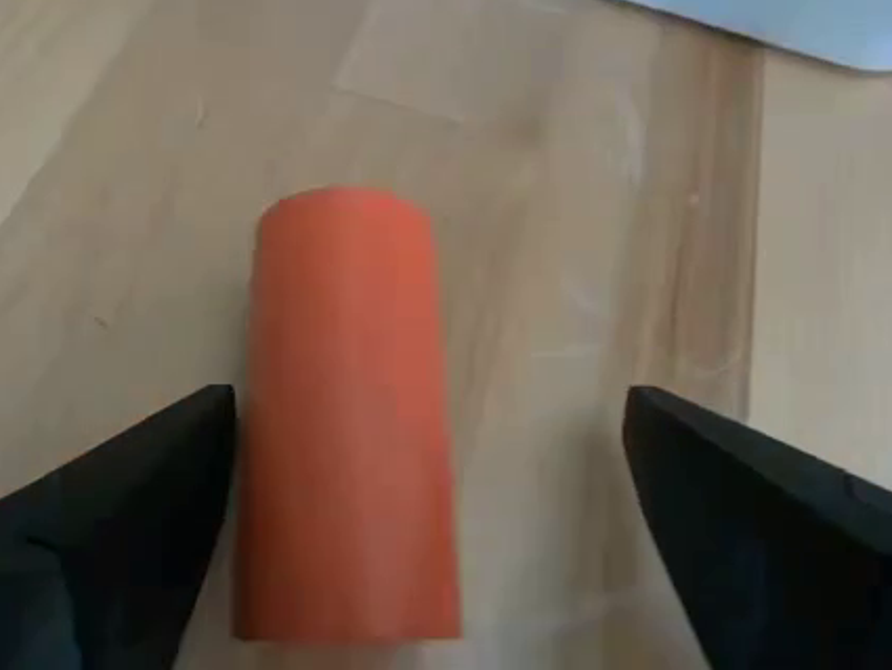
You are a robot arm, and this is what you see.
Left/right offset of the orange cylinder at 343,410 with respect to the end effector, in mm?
14 mm to the left
